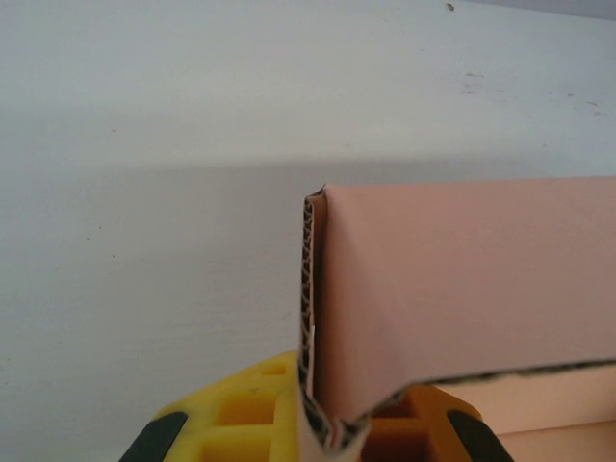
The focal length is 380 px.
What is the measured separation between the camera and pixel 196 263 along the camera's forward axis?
8.30 inches

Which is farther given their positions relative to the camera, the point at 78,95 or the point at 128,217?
the point at 78,95

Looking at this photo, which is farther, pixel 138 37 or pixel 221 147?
pixel 138 37

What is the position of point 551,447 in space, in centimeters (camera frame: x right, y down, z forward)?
(11.5, 10.0, 17.4)

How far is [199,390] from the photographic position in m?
0.180

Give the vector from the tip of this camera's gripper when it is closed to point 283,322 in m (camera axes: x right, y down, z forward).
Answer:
(-0.014, 0.016, 0.113)

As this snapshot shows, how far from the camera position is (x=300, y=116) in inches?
11.34

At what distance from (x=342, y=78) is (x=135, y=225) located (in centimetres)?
21.2

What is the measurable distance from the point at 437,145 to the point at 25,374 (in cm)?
30.6

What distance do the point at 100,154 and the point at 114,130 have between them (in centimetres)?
2.1

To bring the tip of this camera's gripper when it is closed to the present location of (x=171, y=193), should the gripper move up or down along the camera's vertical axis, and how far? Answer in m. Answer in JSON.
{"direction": "up", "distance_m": 0.057}

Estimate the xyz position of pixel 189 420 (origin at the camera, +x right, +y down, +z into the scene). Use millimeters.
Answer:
(-19, 31, 61)

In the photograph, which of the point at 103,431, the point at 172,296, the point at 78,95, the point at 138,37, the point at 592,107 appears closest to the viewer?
the point at 103,431

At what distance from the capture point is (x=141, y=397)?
172mm

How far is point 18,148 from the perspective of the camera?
0.219 metres

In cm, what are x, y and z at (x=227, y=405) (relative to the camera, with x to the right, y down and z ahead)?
(-1.4, 3.2, 6.9)

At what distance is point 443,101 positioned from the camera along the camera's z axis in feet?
1.123

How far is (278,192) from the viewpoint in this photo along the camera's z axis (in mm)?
248

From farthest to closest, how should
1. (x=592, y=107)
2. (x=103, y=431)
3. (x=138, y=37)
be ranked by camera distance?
(x=592, y=107) > (x=138, y=37) > (x=103, y=431)

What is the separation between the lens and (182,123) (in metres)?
0.257

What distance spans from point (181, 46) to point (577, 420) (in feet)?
1.126

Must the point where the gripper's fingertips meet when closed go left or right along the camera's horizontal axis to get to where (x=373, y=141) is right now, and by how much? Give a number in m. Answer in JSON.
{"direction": "right", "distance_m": 0.052}

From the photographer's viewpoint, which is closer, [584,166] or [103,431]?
[103,431]

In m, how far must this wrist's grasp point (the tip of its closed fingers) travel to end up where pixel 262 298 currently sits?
0.119

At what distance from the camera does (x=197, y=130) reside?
258 millimetres

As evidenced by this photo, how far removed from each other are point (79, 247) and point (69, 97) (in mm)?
112

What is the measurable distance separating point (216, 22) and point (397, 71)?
166mm
